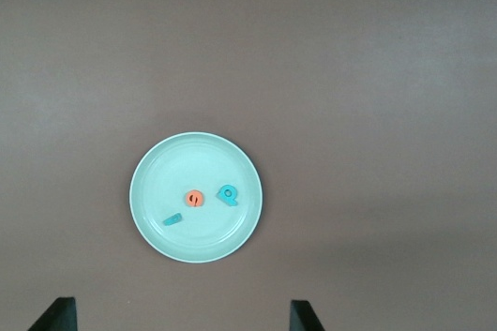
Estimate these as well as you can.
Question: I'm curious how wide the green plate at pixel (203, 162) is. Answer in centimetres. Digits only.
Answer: 19.9

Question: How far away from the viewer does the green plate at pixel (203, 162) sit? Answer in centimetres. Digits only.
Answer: 55.7

